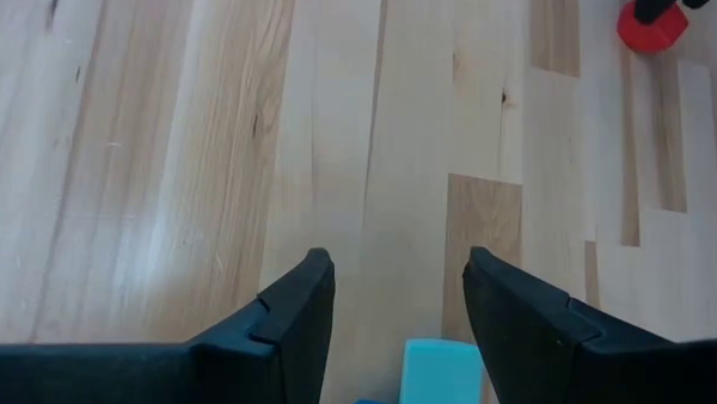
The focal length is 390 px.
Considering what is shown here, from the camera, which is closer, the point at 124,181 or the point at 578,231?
the point at 124,181

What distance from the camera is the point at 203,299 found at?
15.6cm

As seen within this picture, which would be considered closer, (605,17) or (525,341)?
(525,341)

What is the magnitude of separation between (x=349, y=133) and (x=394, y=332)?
0.095m

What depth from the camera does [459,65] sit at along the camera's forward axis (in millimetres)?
210

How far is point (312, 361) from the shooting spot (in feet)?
0.258

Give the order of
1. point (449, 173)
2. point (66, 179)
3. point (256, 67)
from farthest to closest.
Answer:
point (449, 173) → point (256, 67) → point (66, 179)

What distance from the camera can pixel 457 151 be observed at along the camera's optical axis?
7.94 inches

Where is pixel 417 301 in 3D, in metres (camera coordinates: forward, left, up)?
(0.183, -0.028, -0.047)

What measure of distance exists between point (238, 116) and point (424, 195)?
0.095 meters

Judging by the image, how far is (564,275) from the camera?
210 mm

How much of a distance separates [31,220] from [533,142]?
0.774ft

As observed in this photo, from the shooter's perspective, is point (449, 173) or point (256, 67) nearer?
point (256, 67)

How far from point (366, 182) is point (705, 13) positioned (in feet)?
0.995

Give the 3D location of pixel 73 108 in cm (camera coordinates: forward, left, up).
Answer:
(15.2, 11.2, 3.7)

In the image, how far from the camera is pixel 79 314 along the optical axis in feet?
0.469

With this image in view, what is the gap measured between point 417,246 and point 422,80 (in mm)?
86

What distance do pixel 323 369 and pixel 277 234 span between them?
88 mm

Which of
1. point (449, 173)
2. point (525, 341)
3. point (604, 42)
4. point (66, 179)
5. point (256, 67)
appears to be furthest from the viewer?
point (604, 42)

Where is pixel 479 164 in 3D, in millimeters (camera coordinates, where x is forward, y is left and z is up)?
(205, -64, 20)

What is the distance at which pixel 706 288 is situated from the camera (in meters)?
0.241

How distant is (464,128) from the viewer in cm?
20.5

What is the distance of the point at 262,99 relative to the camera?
175 mm
